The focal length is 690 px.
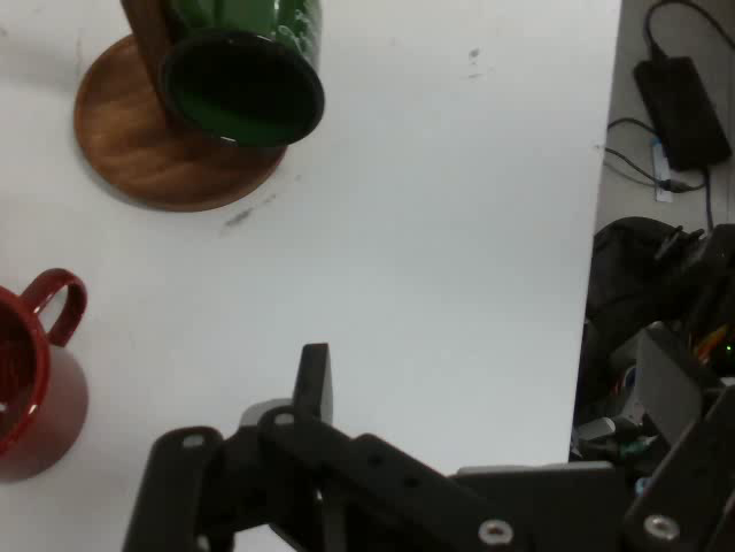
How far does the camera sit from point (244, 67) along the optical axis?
0.422m

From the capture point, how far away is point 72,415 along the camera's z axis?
0.392m

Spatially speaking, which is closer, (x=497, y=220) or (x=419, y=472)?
(x=419, y=472)

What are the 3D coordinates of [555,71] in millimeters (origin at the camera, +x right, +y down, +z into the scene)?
(142, -154, 530)

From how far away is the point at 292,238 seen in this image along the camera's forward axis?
18.26 inches

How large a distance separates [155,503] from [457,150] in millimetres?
419

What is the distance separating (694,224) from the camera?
3.932ft

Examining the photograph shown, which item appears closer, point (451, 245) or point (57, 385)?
point (57, 385)

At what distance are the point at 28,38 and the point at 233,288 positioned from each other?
23.3cm

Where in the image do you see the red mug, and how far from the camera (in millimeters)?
[36, 391], 331 millimeters

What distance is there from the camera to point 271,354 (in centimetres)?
43.8

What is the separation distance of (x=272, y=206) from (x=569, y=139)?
0.221 m

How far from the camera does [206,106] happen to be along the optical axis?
406 mm

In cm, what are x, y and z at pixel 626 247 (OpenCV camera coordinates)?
(36.2, -3.8, 98.1)

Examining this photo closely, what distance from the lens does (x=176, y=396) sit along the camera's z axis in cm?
42.5

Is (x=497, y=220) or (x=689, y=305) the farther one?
(x=689, y=305)

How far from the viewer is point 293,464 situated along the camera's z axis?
12.6cm

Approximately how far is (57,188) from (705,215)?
108.6cm
